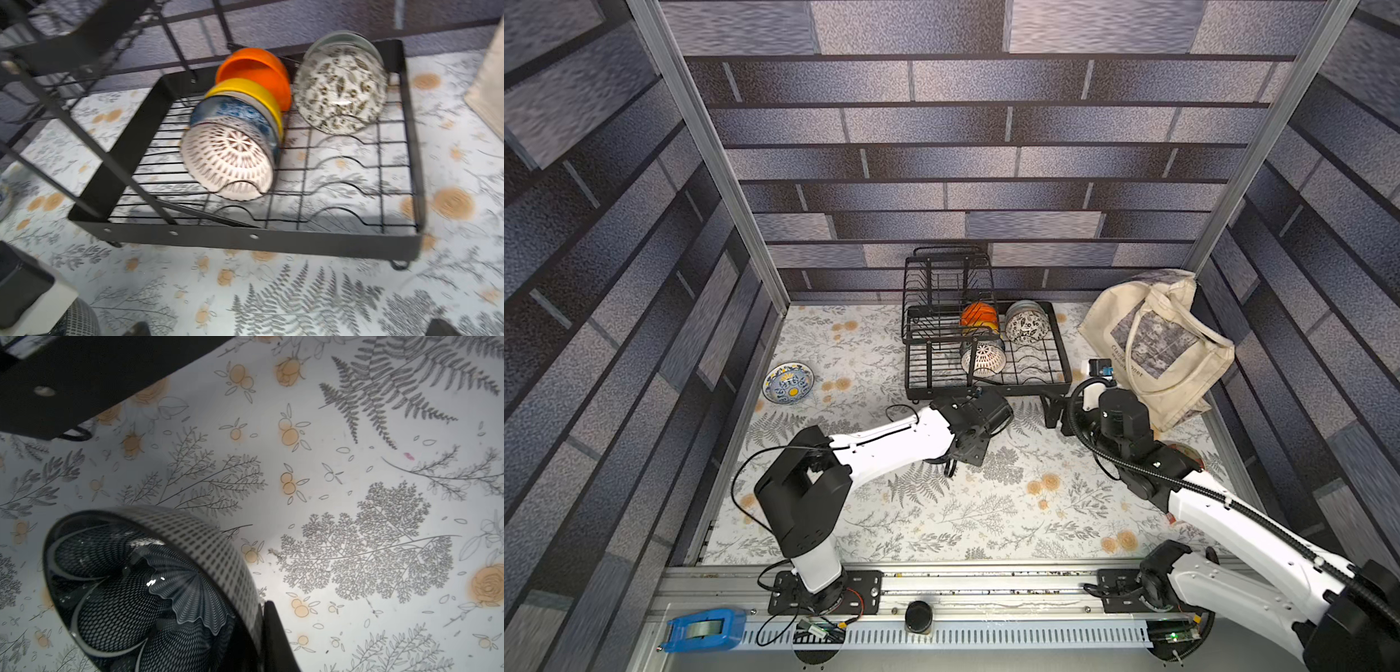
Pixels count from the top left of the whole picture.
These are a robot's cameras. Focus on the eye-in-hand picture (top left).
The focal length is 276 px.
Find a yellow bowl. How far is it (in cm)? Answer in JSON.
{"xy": [253, 91], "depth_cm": 33.3}
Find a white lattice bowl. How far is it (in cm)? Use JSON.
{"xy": [230, 159], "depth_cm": 38.2}
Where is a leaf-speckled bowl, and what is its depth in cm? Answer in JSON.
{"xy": [341, 87], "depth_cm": 35.6}
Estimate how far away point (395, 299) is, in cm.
26.6
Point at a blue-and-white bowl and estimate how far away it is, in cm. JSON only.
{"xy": [231, 111], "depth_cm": 30.6}
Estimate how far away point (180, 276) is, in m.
0.34
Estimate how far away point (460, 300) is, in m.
0.25
